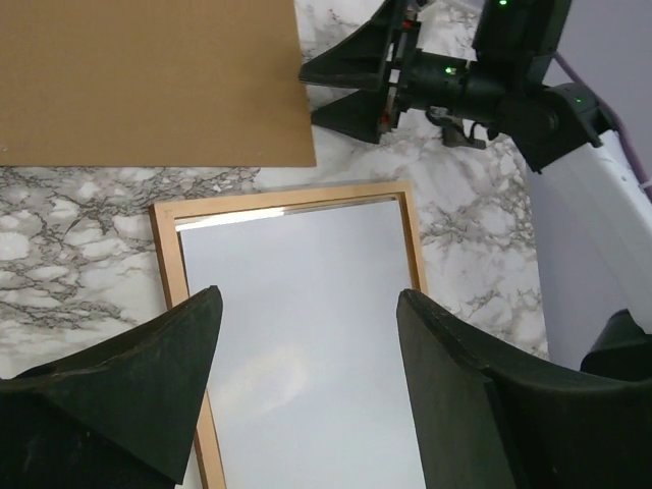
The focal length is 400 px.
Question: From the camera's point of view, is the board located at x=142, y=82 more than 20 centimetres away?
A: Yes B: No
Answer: A: Yes

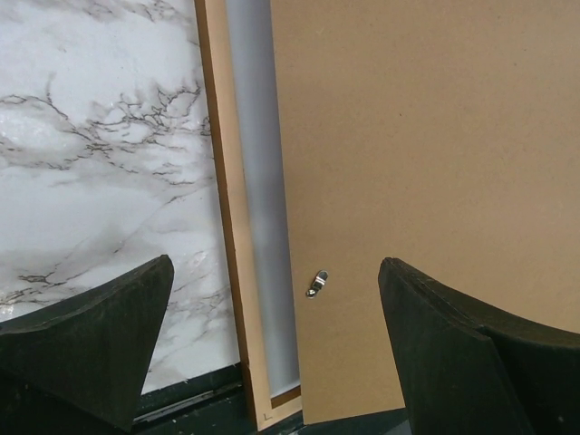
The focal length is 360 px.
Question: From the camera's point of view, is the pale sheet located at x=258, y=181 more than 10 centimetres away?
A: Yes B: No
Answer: A: Yes

